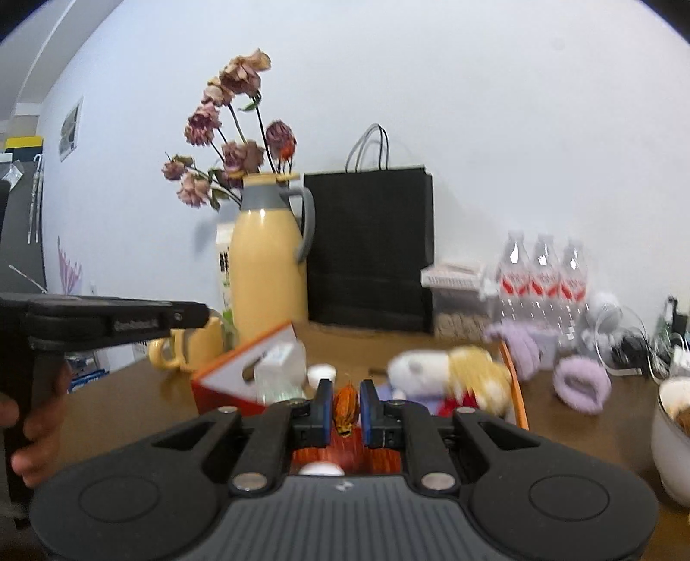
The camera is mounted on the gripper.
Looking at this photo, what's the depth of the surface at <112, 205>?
Approximately 106.6 cm.
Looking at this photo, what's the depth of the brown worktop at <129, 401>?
Approximately 37.6 cm.
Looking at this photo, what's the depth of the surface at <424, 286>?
Approximately 50.7 cm.
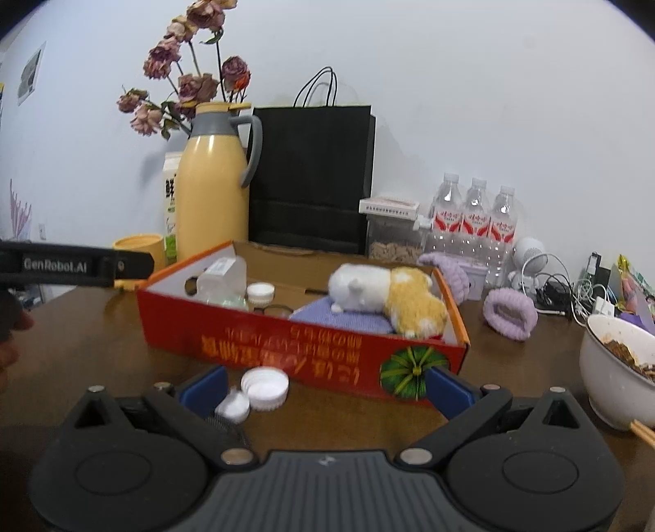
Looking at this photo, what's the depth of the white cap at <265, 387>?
Approximately 24.7 cm.
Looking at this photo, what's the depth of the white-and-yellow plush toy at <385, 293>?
Approximately 33.1 cm.
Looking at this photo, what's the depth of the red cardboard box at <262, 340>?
Approximately 26.1 cm.
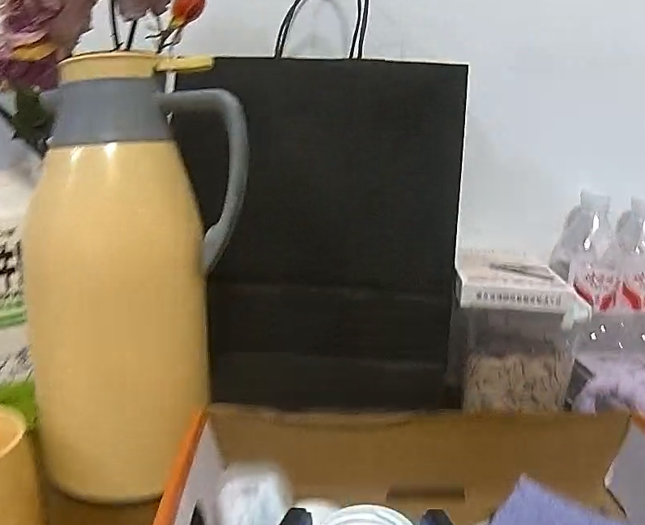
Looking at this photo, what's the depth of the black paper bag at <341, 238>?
Approximately 52.6 cm.
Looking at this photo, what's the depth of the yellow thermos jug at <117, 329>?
Approximately 38.6 cm.
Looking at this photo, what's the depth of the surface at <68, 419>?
Approximately 39.2 cm.
